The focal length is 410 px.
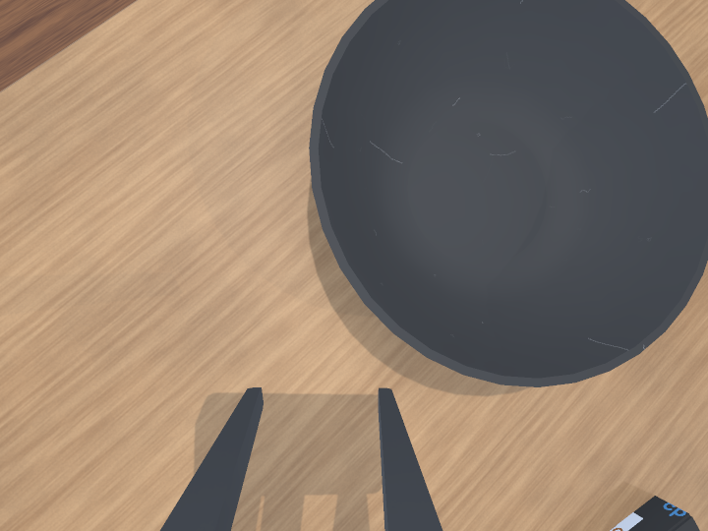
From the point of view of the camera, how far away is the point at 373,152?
168mm

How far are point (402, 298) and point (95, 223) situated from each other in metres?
0.123

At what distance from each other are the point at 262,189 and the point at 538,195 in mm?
123

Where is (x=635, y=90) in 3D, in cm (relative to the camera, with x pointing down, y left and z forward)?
(-7.1, -11.5, 16.8)

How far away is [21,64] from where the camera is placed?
0.866 meters

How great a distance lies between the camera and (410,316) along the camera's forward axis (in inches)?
5.72

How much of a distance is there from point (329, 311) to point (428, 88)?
0.341ft

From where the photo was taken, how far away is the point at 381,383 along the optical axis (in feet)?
0.566

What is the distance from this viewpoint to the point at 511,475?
17.8cm

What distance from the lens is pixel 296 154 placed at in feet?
0.576

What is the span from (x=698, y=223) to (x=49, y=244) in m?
0.247

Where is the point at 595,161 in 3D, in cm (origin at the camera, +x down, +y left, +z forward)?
(-4.6, -10.7, 18.2)

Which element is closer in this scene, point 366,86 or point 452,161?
point 366,86

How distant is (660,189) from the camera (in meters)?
0.167

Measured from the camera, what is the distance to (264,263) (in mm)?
169

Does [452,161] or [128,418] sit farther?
[452,161]

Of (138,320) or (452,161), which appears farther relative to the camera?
(452,161)

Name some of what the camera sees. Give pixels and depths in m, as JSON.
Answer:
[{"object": "bowl", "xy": [513, 182], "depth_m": 0.186}]
